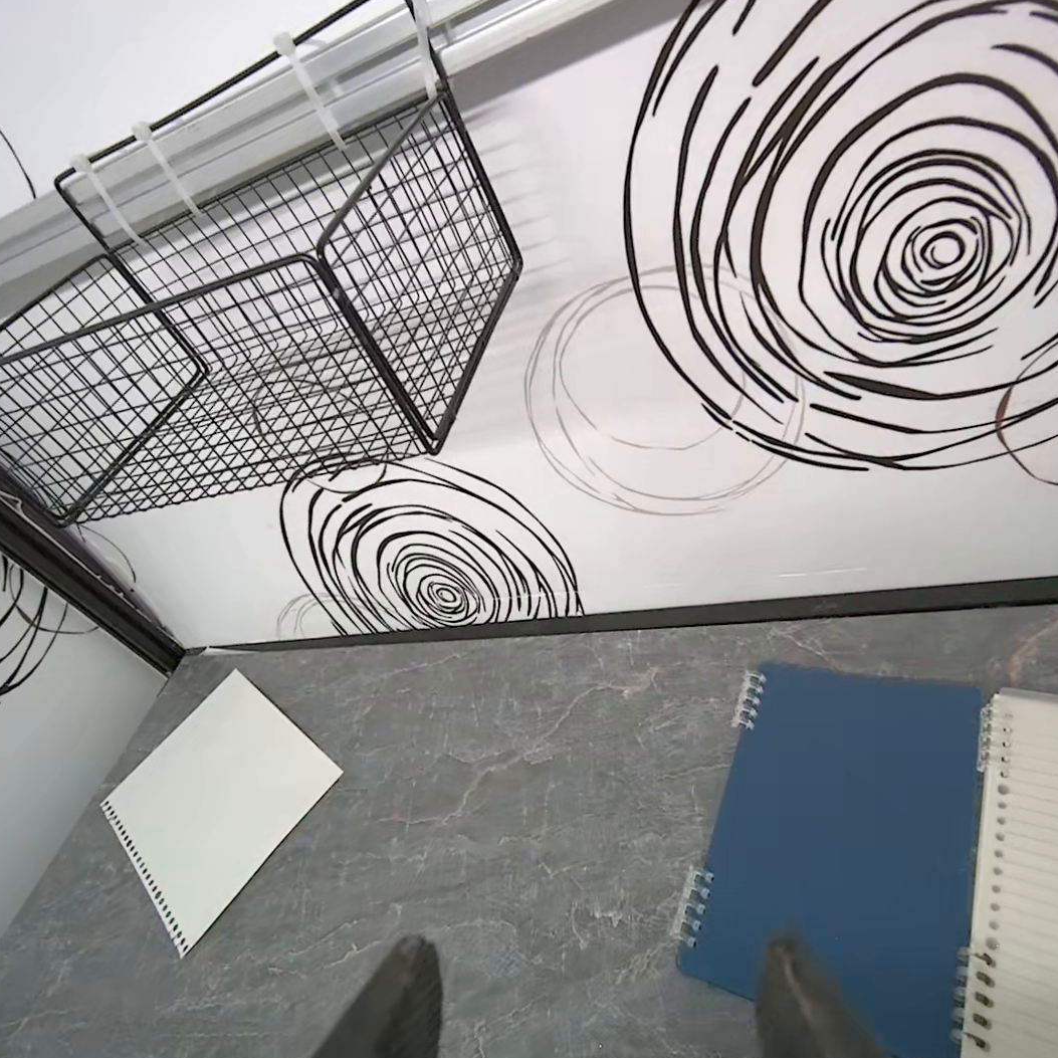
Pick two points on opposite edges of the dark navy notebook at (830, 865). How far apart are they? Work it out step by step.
Actual span ≈ 15.5 cm
Edges: (707, 851), (972, 882)
Span in the image = √((972 - 707)² + (882 - 851)²) = 267 px
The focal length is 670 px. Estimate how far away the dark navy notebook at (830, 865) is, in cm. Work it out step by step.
Depth = focal length · actual span / span in the image = 670 · 15.5 / 267 = 38.9 cm
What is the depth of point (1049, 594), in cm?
49.1
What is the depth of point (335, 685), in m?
0.691
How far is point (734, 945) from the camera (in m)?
0.408
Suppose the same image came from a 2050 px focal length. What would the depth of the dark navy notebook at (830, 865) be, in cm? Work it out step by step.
Depth = focal length · actual span / span in the image = 2050 · 15.5 / 267 = 119.0 cm
